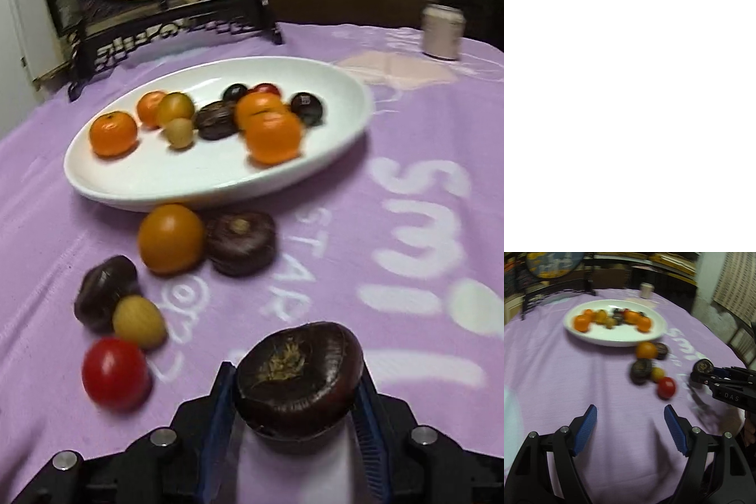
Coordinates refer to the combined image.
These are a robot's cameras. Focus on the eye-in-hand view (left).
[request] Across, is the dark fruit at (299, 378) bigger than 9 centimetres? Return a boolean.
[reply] false
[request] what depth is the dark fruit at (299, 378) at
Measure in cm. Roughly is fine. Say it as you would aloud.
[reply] ten centimetres
